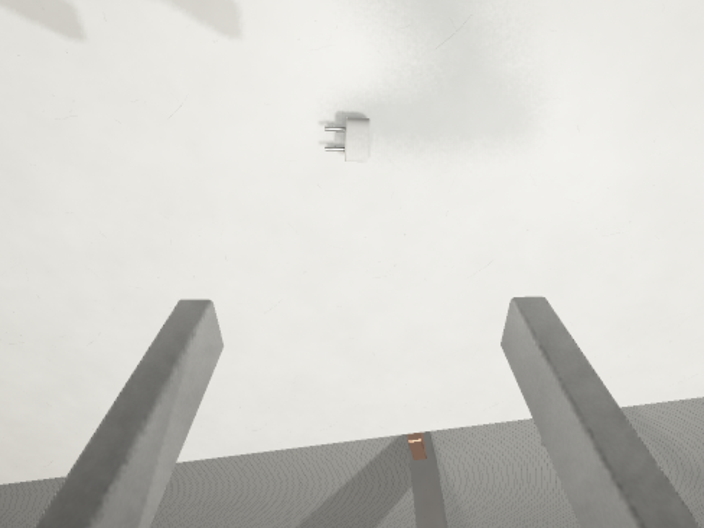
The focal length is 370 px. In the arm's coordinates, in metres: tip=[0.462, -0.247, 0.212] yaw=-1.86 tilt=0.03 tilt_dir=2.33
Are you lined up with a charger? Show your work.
Charger: pixel (354, 139)
Going straight down, the gripper lands at: (362, 134)
Offset right in the picture: about -0.008 m
Offset up in the picture: about -0.004 m
Picture right, in the arm's axes = (cos(yaw), sin(yaw)) = (cos(-1.86), sin(-1.86)) = (-0.285, -0.958)
Picture up, in the arm's axes = (-sin(yaw), cos(yaw)) = (0.958, -0.285)
Move = offset right * picture right + offset up * picture up = -0.008 * (-0.285, -0.958) + (-0.004) * (0.958, -0.285) = (-0.002, 0.009) m
Goal = tip + move = (0.462, -0.247) + (-0.002, 0.009) = (0.460, -0.238) m
Distance to move = sqrt((-0.002)^2 + 0.009^2) = 0.009 m
Lined up (within 0.02 m)? 0.009 < 0.02, so yes
